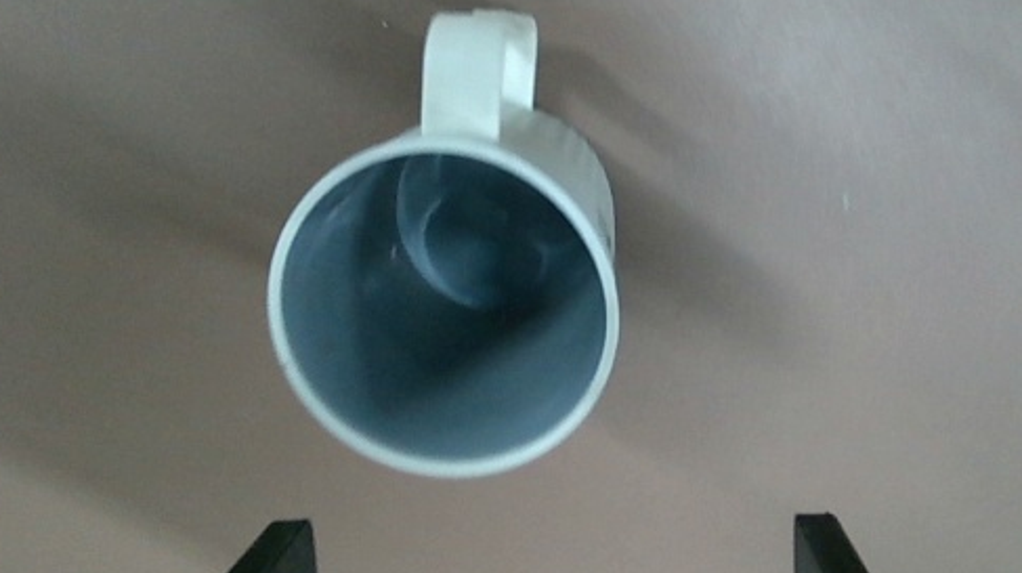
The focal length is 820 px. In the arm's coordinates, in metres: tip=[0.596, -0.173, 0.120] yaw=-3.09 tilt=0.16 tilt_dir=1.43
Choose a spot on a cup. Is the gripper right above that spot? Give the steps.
Cup: pixel (445, 307)
Where the gripper would land: (587, 310)
Offset right in the image: about -0.047 m
Offset up in the image: about 0.004 m
Image right, in the arm's axes = (cos(yaw), sin(yaw)) = (cos(-3.09), sin(-3.09)) = (-0.999, -0.052)
Image up, in the arm's axes = (-sin(yaw), cos(yaw)) = (0.052, -0.999)
Move = offset right * image right + offset up * image up = -0.047 * (-0.999, -0.052) + 0.004 * (0.052, -0.999) = (0.047, -0.002) m
Goal = tip + move = (0.596, -0.173) + (0.047, -0.002) = (0.643, -0.175) m
Length of the move = sqrt(0.047^2 + (-0.002)^2) = 0.047 m
Lined up (within 0.02 m)? 0.047 >= 0.02, so no
